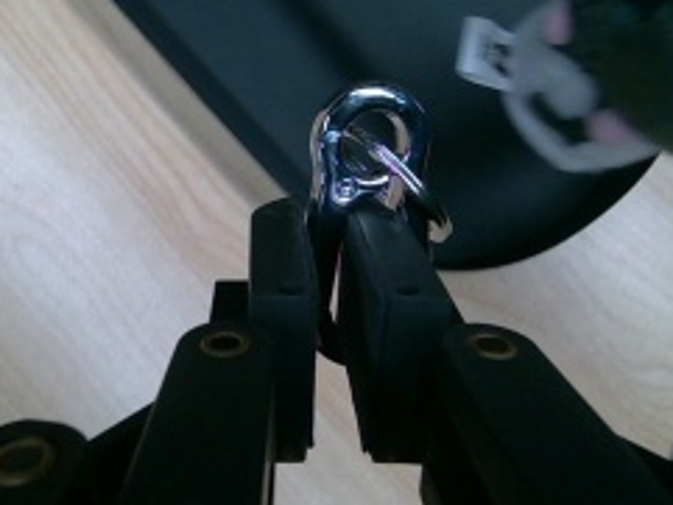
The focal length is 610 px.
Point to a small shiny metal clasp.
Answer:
[367, 152]

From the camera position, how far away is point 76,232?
0.755ft

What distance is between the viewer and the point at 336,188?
114mm

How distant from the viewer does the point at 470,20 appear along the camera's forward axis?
0.767 feet

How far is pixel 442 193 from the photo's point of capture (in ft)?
0.774

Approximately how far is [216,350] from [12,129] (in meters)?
0.202

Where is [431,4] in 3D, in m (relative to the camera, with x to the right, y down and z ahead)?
(0.036, -0.095, 0.233)

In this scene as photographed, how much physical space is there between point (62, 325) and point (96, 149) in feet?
0.232

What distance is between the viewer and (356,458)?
0.241 meters

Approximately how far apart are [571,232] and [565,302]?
0.027 metres

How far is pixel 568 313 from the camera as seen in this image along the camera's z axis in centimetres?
24.4

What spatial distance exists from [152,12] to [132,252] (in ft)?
0.309

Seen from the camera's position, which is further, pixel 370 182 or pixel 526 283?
pixel 526 283

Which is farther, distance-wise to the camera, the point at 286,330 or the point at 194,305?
the point at 194,305

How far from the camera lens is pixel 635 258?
0.245 meters

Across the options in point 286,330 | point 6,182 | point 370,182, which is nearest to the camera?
point 286,330

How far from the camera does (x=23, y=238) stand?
0.229 m

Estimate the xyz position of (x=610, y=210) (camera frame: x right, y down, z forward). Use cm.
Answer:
(10.4, -1.6, 24.4)
